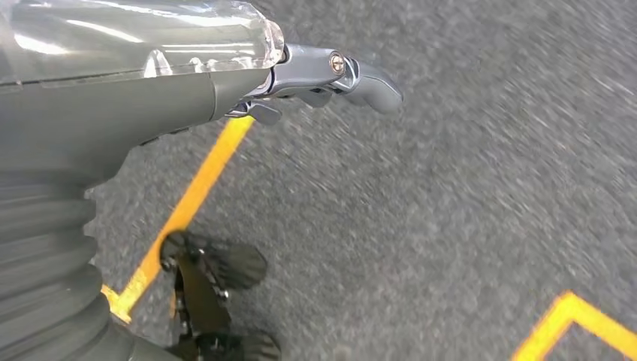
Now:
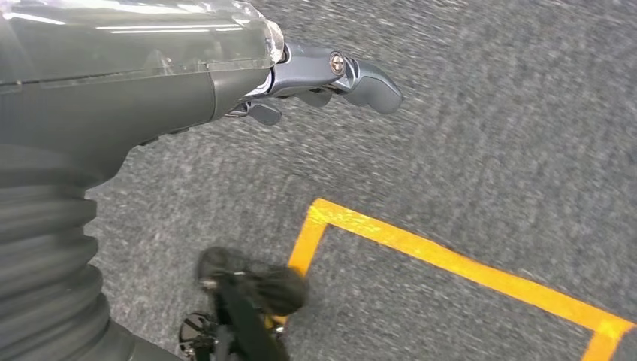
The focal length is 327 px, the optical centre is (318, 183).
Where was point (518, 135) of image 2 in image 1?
[482, 126]
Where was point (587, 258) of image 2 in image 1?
[545, 242]
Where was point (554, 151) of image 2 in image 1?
[516, 141]
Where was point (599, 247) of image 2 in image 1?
[556, 232]
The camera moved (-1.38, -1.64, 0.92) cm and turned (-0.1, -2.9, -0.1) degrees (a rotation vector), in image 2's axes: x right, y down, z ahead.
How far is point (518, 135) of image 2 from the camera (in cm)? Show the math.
In image 1: (482, 126)
Lens distortion: small
Without the rotation = (482, 126) rotated by (0.1, 2.9, 0.1) degrees = (503, 124)
Parallax in x = 503 - 518 = -15 px
Pixels from centre = 503 - 318 = 185 px
Depth = (focal length · move right - pixels from centre · move ahead) / parallax = (327 · (-1.38) - 185 · 0.92) / (-15) = (-451.26 - 170.2) / (-15) = -621.46 / (-15) = 41.4 cm
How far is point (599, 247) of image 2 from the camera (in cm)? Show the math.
In image 1: (556, 232)
Lens distortion: small
Without the rotation = (556, 232) rotated by (0.1, 2.9, 0.1) degrees = (582, 234)
Parallax in x = 582 - 599 = -17 px
Pixels from centre = 582 - 318 = 264 px
Depth = (focal length · move right - pixels from centre · move ahead) / parallax = (327 · (-1.38) - 264 · 0.92) / (-17) = (-451.26 - 242.88) / (-17) = -694.14 / (-17) = 40.8 cm
